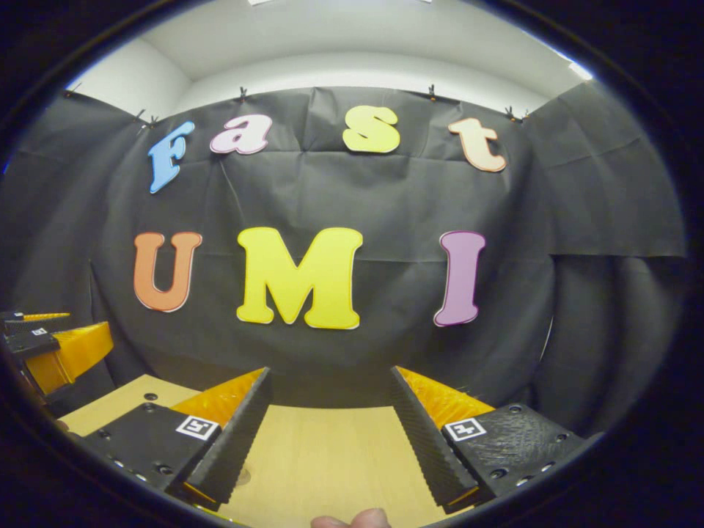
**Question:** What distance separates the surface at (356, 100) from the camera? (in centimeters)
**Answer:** 69.3 cm

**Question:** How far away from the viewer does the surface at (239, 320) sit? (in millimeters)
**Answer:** 592 mm

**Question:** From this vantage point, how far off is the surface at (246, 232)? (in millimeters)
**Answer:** 618 mm

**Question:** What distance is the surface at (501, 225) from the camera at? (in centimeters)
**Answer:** 64.4 cm

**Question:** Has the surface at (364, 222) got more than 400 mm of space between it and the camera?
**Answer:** yes

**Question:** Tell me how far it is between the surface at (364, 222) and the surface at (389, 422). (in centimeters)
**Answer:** 68.3 cm

